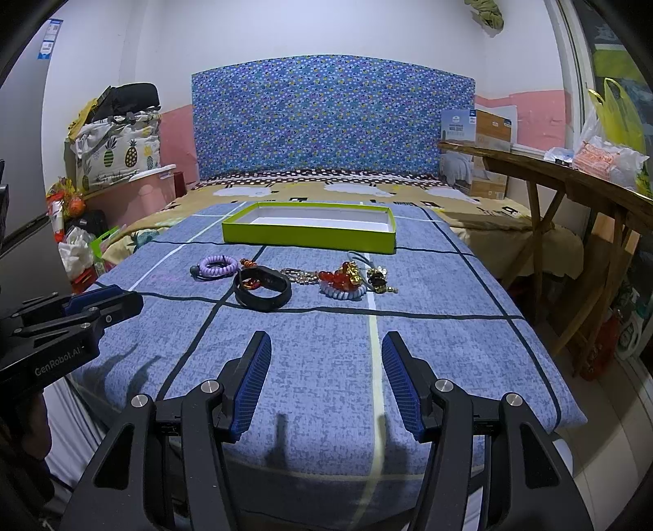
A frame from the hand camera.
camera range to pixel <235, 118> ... 1352 mm.
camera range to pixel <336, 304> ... 249 mm.
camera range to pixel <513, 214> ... 886 mm.
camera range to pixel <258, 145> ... 1454 mm.
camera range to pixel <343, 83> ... 1256 mm.
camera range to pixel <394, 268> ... 321 mm.
